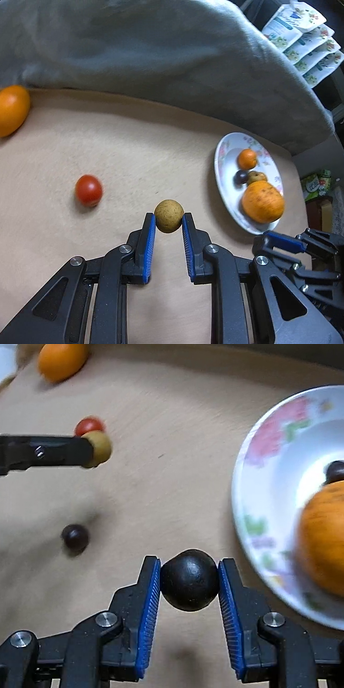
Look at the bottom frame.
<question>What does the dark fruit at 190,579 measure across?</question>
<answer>Around 2.5 cm</answer>
